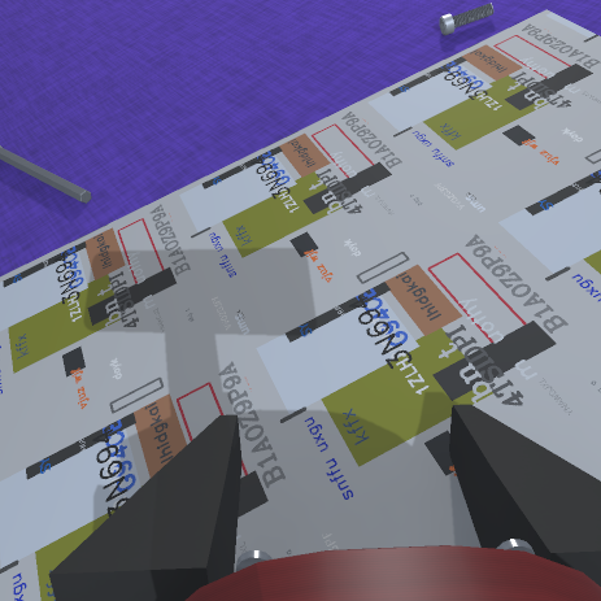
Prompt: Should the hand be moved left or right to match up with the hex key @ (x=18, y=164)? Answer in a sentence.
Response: Relative to my fingers, the hex key @ (x=18, y=164) is on my left.

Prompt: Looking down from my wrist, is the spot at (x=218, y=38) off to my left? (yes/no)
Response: Yes.

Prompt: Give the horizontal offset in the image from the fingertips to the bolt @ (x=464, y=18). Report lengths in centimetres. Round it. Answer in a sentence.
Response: Relative to the jaws, the side-to-side position of the bolt @ (x=464, y=18) is 6 centimetres to the right.

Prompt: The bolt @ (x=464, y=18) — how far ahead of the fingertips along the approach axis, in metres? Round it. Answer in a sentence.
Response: Along where the gripper points, the separation between its tips and the bolt @ (x=464, y=18) is 0.16 metres.

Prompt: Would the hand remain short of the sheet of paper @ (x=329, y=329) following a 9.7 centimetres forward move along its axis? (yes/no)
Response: No.

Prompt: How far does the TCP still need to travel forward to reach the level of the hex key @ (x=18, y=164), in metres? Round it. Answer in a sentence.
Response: Moving straight along its axis, the tool tip reaches the level of the hex key @ (x=18, y=164) after 0.15 metres.

